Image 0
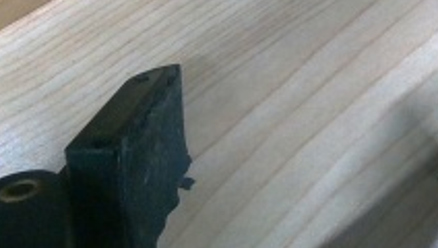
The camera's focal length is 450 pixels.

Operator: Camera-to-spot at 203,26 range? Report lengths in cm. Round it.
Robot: 12 cm
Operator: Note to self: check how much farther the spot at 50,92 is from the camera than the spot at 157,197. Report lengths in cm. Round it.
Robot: 4 cm
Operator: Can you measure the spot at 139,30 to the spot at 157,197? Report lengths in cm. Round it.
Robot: 6 cm
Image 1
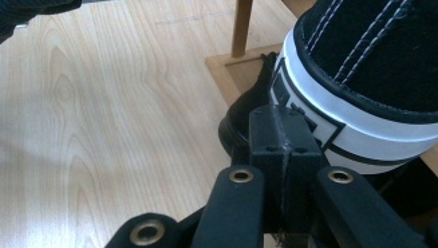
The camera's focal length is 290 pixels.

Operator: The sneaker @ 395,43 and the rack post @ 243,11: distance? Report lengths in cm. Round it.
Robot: 28 cm
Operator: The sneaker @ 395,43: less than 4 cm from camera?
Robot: No
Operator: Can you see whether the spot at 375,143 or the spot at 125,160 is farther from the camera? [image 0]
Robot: The spot at 375,143
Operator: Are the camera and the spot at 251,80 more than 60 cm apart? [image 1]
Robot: No
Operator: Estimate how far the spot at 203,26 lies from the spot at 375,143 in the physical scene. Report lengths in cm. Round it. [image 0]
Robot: 5 cm
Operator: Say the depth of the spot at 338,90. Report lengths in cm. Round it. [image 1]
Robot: 11 cm
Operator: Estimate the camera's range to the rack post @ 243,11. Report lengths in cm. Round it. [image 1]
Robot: 35 cm
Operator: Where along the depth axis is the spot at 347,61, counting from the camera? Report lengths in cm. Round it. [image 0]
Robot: 11 cm
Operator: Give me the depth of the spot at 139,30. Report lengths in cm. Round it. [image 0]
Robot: 12 cm
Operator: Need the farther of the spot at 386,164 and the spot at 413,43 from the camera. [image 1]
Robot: The spot at 386,164
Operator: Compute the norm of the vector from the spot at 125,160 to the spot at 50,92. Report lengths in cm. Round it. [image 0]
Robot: 6 cm
